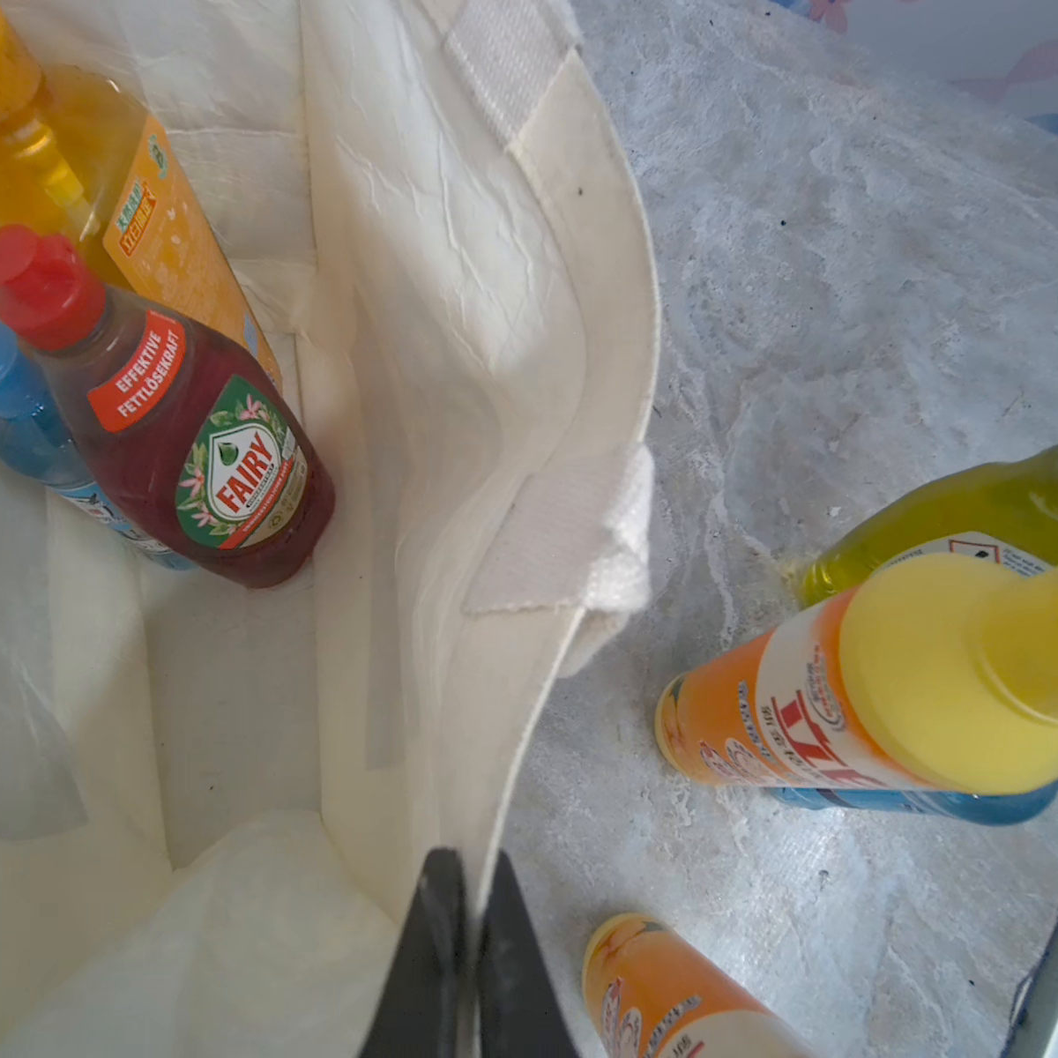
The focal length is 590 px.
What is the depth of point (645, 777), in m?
0.31
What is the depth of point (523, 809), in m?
0.31
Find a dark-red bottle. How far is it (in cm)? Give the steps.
Position in the image: (196, 450)
Edges: (49, 235), (285, 579)
Apparent span = sqrt((285 - 49)**2 + (579 - 235)**2) = 417 px
Actual span ~ 18.4 cm
Depth = focal length * actual span / apparent span = 590 * 18.4 / 417 = 26.0 cm
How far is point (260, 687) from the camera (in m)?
0.33
